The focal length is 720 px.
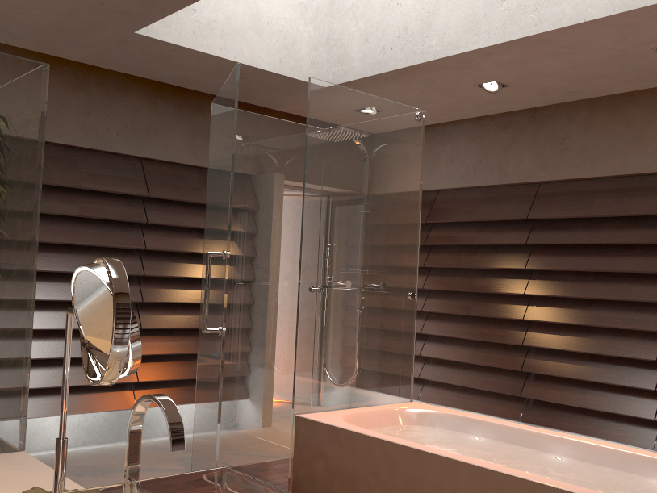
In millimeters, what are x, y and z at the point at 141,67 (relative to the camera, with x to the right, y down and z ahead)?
(-1218, -1168, 4644)

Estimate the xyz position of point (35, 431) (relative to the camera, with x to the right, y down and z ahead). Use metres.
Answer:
(-1.96, 1.24, 4.73)

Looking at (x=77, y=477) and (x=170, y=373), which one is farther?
(x=170, y=373)

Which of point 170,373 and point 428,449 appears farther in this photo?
point 170,373

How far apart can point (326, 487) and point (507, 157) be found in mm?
3279

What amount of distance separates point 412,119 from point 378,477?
2046 mm

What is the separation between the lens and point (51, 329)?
4636 mm

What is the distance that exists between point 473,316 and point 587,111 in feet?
5.90

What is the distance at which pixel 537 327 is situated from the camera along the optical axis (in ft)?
17.6

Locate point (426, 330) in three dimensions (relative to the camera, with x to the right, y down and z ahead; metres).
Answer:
(0.83, 0.71, 6.07)

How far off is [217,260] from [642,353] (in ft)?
9.50

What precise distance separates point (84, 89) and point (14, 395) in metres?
3.20

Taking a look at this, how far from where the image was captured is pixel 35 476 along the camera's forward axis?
1.91m

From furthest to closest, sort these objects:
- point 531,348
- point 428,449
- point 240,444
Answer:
point 531,348 → point 240,444 → point 428,449

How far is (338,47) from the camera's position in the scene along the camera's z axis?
4866 millimetres

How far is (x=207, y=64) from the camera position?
4.51 meters

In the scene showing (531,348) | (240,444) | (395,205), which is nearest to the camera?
(395,205)

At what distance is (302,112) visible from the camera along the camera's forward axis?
5717 millimetres

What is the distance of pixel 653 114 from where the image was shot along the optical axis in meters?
4.85

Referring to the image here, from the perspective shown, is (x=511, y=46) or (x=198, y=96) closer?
(x=511, y=46)

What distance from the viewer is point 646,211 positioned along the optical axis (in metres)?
4.76

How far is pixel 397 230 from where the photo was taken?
407cm

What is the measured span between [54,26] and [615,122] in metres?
3.70
